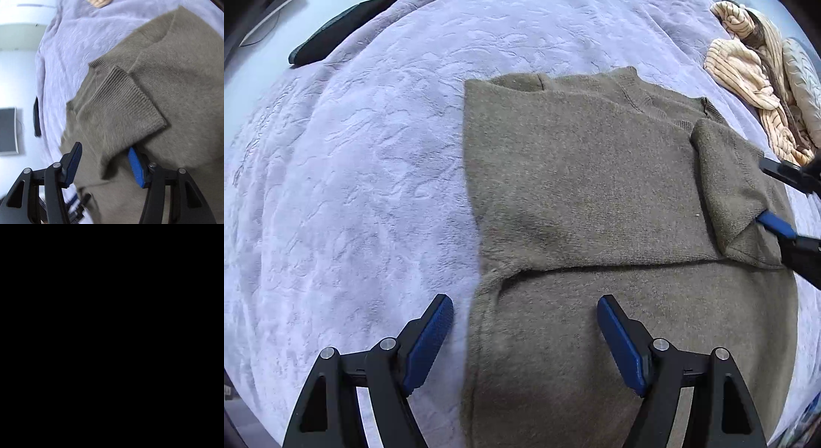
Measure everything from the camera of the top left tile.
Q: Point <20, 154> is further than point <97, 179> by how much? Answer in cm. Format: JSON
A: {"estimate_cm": 80.5}
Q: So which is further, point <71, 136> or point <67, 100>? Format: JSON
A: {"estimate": "point <67, 100>"}
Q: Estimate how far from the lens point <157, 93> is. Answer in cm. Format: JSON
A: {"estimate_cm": 10.2}
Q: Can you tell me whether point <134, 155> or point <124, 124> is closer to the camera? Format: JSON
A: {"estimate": "point <134, 155>"}
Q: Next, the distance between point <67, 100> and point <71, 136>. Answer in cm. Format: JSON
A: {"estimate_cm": 10.0}
